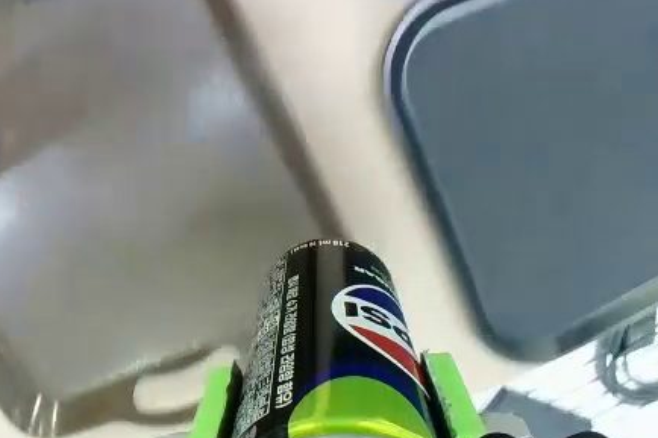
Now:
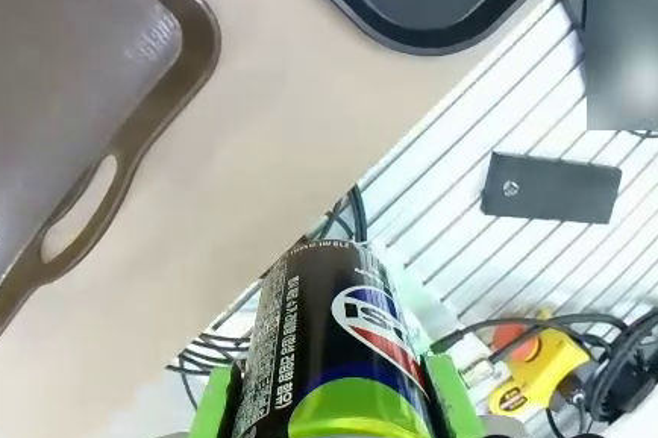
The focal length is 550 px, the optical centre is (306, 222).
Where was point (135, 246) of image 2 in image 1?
hidden
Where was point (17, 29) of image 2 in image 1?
[190, 212]
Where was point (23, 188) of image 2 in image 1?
[136, 338]
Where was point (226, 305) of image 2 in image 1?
out of view
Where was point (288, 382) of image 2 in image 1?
on the gripper
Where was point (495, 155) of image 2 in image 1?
[502, 389]
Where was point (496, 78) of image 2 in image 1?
hidden
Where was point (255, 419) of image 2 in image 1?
on the gripper
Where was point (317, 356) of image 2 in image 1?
on the gripper
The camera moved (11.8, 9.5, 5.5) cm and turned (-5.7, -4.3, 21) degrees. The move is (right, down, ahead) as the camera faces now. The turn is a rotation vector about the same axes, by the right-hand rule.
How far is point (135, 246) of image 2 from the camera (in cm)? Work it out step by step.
Same point in image 1: hidden, so can't triangulate
Estimated depth ≈ 34.3 cm
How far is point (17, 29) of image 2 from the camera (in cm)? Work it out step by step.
Same point in image 1: (190, 212)
Lens distortion: too large to triangulate
Estimated depth ≈ 27.6 cm
